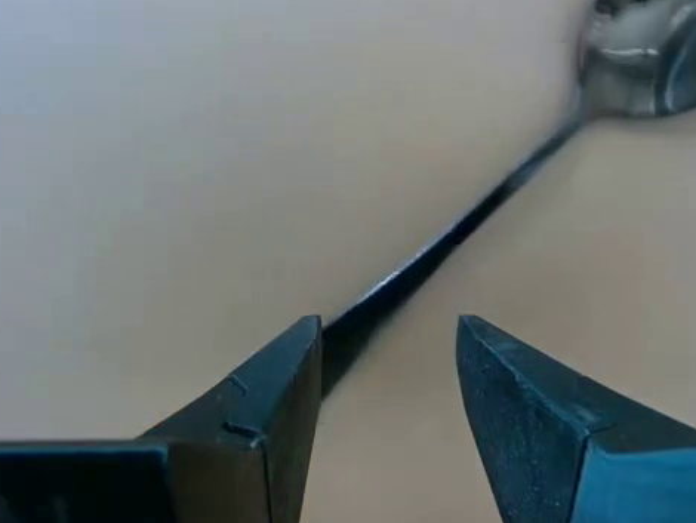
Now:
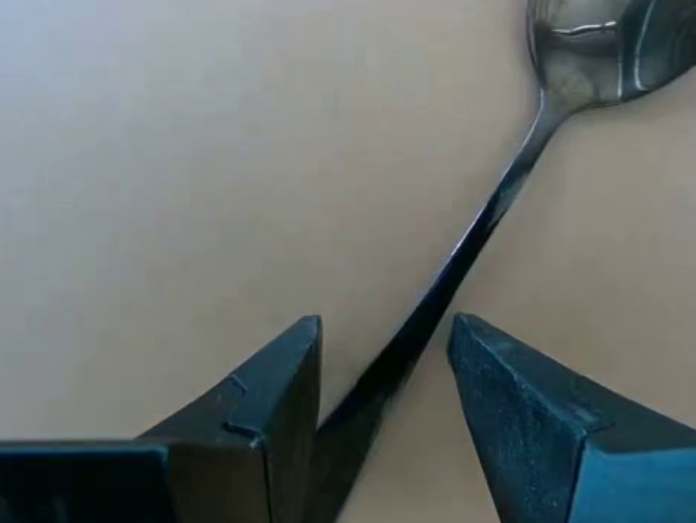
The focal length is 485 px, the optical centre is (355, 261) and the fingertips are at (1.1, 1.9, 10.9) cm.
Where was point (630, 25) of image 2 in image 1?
[667, 54]
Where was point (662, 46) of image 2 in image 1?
out of view
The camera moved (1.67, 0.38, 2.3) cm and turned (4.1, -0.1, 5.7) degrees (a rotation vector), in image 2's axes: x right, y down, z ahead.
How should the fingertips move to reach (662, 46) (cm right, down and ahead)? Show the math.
Match in image 1: out of view, so can't triangulate
Depth by eye ~ 10.8 cm
Right of the camera ~ 7.0 cm
Down from the camera ~ -4.9 cm
From the fingertips = (right, down, depth) - fingertips = (7.0, -4.9, 10.8) - (1.1, 1.9, 10.9) = (5.9, -6.8, -0.1) cm
Would closing now pinch that exact spot? no
